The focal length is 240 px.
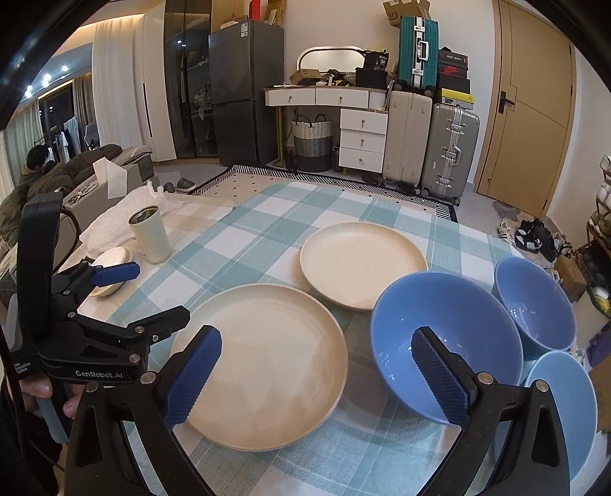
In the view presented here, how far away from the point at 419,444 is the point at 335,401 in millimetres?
120

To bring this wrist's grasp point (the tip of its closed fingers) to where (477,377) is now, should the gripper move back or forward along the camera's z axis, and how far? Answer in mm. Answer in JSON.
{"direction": "back", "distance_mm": 66}

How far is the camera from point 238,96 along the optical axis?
5.745ft

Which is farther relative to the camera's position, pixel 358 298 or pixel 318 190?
pixel 318 190

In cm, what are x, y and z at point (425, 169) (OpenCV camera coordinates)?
(88.2, -76.1, 164.5)

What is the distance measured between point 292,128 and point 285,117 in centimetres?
23.9

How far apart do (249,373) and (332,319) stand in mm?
118

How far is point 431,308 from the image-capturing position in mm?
273

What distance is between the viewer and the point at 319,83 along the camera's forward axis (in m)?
1.536

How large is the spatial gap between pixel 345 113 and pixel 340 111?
0.183 metres

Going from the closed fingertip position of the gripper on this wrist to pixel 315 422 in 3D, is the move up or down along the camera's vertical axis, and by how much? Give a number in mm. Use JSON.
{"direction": "down", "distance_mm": 121}

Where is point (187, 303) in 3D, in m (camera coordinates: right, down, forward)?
(-0.206, 0.063, 0.330)

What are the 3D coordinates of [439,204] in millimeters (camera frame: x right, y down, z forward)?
(1001, -483, 1671)

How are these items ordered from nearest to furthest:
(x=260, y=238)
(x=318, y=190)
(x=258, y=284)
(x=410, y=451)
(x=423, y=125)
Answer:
(x=410, y=451) → (x=258, y=284) → (x=260, y=238) → (x=318, y=190) → (x=423, y=125)

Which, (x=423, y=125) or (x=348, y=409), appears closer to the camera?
(x=348, y=409)

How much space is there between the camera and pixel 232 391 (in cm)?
22.3

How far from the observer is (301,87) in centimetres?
156.1

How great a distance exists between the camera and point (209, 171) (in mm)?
2239

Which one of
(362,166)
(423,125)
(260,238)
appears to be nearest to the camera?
(260,238)

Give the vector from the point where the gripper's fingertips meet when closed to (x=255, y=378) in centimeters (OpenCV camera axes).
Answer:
(-7.0, 9.3, 10.7)

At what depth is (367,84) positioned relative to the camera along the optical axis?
1437mm

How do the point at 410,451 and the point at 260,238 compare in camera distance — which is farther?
the point at 260,238

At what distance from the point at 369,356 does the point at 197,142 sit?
10.462ft

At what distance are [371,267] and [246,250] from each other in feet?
0.769

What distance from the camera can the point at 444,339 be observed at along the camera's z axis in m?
0.270

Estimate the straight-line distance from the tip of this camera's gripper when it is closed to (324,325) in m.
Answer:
0.161

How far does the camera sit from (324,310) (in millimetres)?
289
